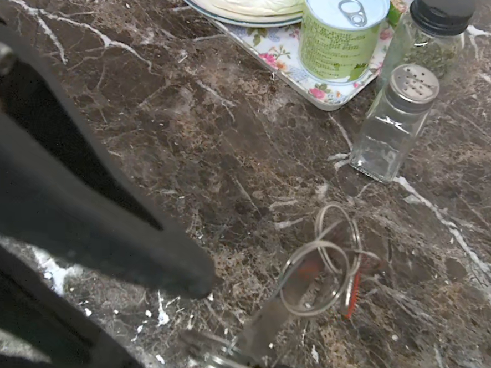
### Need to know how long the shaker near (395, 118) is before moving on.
8.9 centimetres

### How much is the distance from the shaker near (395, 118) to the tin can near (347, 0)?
13.1 centimetres

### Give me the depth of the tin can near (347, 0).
32.9 centimetres

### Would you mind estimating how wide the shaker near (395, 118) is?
3.8 centimetres

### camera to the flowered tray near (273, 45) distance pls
38.6 centimetres

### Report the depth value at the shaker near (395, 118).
25.7 centimetres

